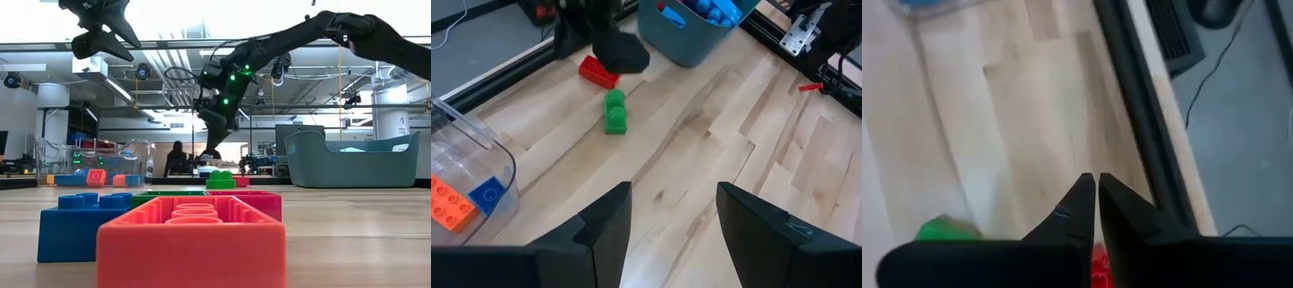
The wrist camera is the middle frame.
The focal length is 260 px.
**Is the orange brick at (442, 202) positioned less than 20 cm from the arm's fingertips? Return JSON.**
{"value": false}

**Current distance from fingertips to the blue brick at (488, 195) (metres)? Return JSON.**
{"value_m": 0.282}

